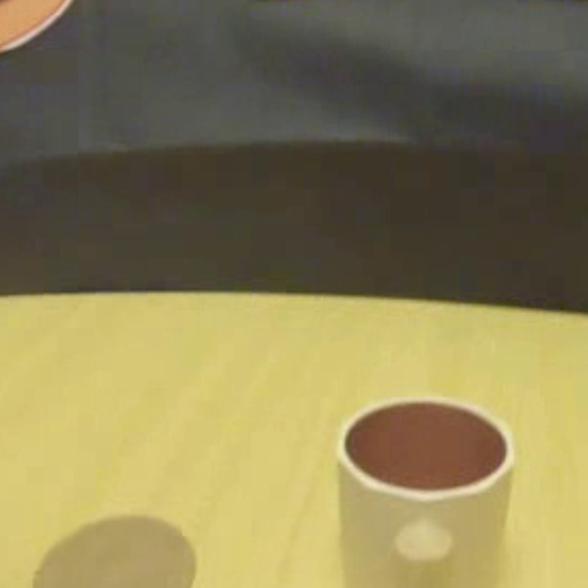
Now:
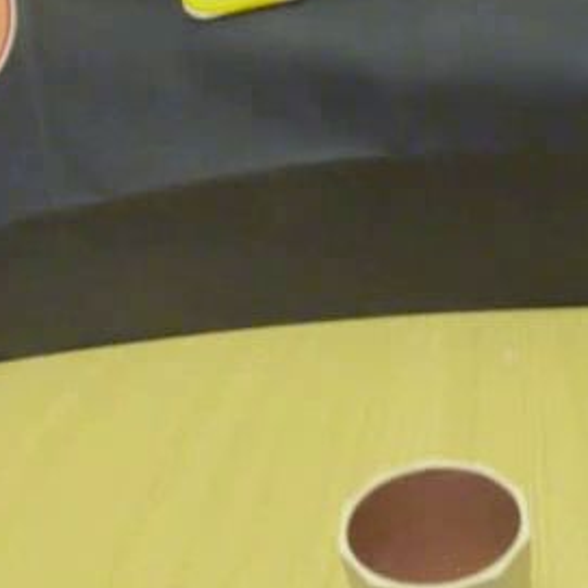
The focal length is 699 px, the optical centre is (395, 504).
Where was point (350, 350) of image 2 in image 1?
[338, 323]
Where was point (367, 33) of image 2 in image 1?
[412, 30]
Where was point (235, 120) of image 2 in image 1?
[274, 92]
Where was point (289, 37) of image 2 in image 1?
[339, 23]
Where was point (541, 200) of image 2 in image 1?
[543, 205]
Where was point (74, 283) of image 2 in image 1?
[84, 227]
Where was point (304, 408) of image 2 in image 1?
[290, 368]
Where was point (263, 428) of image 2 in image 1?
[249, 381]
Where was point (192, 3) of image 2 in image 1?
out of view
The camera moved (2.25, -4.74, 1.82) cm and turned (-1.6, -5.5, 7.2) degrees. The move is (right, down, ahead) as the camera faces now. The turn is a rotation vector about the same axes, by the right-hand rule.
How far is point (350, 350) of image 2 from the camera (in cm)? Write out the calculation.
Same point in image 1: (338, 323)
Lens distortion: too large to triangulate
Estimated depth ~ 60.3 cm
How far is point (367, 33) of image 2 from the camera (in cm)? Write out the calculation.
Same point in image 1: (412, 30)
Lens distortion: too large to triangulate
Estimated depth ~ 40.9 cm
